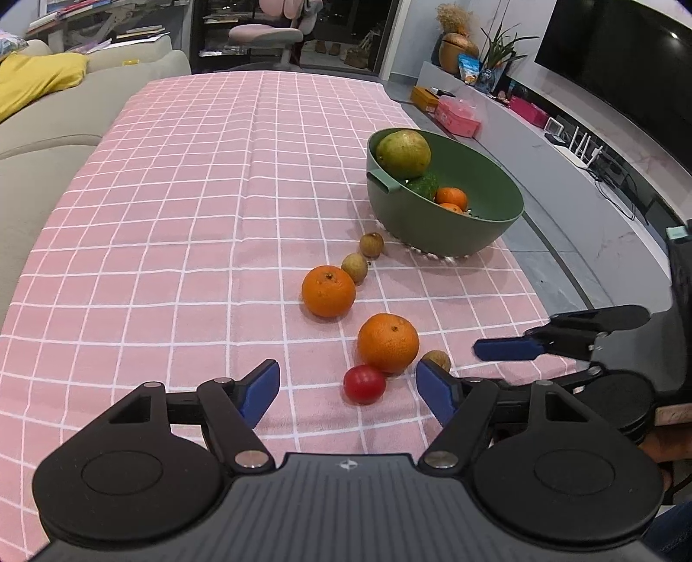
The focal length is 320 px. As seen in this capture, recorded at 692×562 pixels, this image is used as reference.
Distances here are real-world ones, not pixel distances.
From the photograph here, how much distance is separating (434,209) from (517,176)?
1.700 metres

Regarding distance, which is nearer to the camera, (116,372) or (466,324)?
(116,372)

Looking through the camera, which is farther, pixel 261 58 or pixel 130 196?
pixel 261 58

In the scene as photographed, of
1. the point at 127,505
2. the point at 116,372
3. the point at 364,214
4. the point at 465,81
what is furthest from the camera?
the point at 465,81

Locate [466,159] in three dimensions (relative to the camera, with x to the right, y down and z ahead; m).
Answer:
(0.164, -0.179, 0.405)

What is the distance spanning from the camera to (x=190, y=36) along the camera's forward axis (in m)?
1.720

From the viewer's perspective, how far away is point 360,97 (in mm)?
704

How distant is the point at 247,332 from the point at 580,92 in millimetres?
2067

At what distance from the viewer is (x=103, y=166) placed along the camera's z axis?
14.03 inches

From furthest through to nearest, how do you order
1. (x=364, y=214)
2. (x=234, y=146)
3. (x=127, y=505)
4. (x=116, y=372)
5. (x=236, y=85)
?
1. (x=236, y=85)
2. (x=234, y=146)
3. (x=364, y=214)
4. (x=116, y=372)
5. (x=127, y=505)

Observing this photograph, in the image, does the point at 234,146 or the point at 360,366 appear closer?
the point at 360,366

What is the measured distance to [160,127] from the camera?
45.1cm

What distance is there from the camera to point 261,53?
197.5 cm

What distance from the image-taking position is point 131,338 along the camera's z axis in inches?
8.62

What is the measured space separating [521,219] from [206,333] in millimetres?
1451

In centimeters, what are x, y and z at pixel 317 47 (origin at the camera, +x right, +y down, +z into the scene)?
(-38.2, -295.3, 315.1)

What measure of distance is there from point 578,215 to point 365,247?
1465 millimetres

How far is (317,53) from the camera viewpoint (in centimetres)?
303.7

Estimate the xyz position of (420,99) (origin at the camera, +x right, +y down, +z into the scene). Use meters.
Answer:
(0.533, -1.398, 2.063)

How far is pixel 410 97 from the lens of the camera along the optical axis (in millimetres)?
2235

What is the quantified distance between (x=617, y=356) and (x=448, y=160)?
0.358 m

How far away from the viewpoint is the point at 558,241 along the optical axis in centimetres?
128.3

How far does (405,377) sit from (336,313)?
76 mm
